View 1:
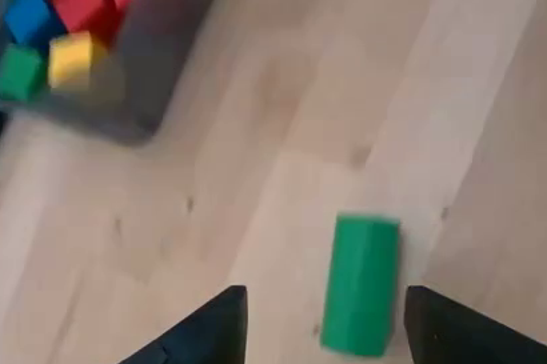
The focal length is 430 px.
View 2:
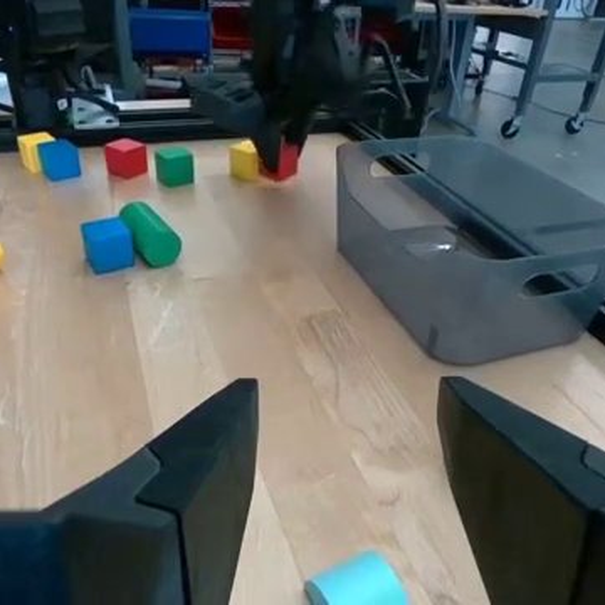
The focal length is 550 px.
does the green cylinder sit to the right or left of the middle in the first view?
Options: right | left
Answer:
right
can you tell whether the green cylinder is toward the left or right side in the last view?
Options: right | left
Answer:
left
